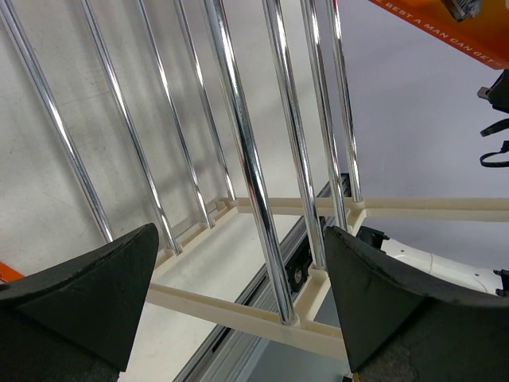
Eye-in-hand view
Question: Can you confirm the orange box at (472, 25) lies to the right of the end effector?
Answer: Yes

